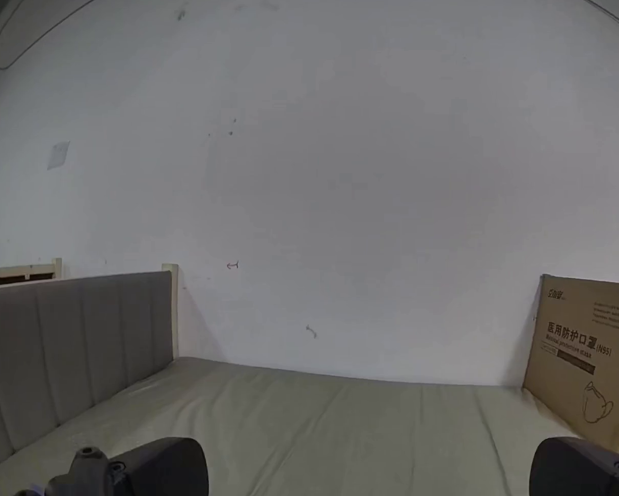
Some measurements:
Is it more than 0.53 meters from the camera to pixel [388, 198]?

yes

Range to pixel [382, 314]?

Around 1.025 meters.

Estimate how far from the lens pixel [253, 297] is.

Looks like 1.109 meters.

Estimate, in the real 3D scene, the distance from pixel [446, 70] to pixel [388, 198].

Close to 0.659 meters.

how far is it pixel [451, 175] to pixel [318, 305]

roughly 0.713 meters

